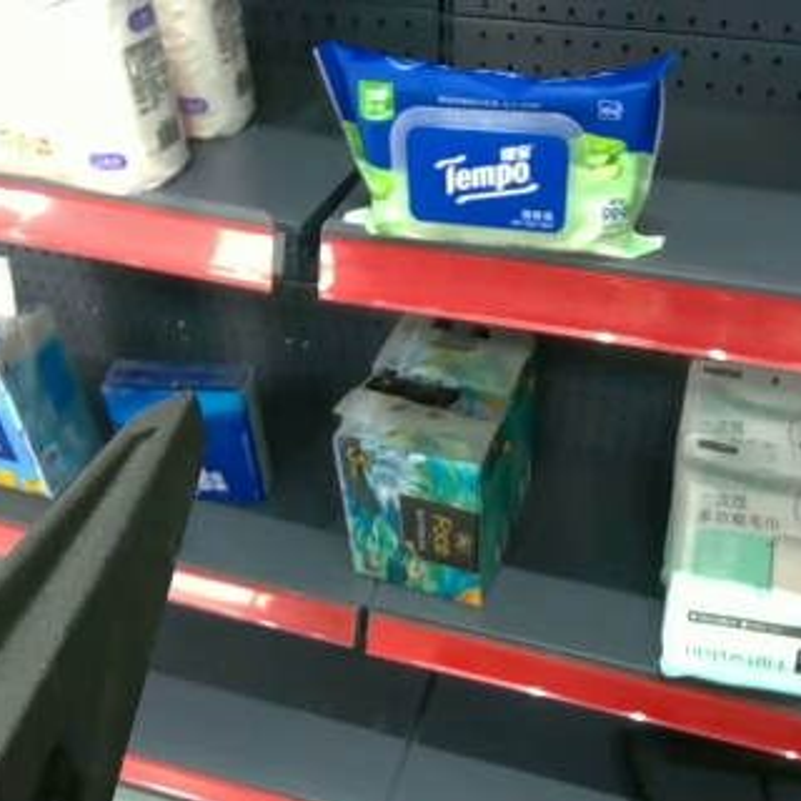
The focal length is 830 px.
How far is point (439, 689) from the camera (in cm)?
109.8
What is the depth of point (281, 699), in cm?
107.5
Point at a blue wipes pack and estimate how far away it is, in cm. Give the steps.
Location: (501, 153)
Edge pixels: (352, 144), (655, 158)
Size in pixels = √((655 − 352)² + (158 − 144)²) = 303 px
Physical size ≈ 17.7 cm
Distance from the camera = focal length × physical size / size in pixels = 830 × 17.7 / 303 = 48.5 cm
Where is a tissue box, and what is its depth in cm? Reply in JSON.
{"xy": [141, 384], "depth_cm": 77.0}
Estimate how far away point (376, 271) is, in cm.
52.2
